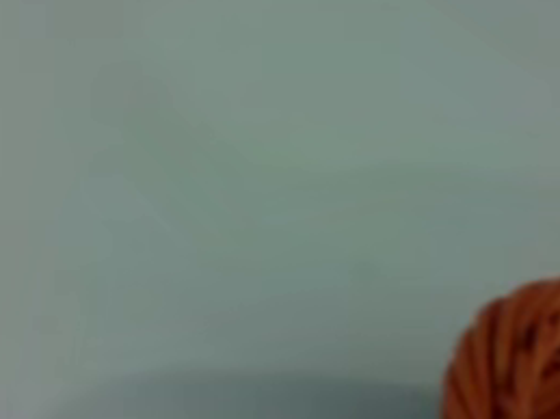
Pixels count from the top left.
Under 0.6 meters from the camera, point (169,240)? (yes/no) yes
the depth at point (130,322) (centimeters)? about 33.4 centimeters
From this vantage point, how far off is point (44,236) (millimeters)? about 349 millimeters
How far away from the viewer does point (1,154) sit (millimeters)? about 367 millimeters
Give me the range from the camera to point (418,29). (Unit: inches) about 16.8 inches
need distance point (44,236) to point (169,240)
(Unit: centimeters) about 3.3 centimeters
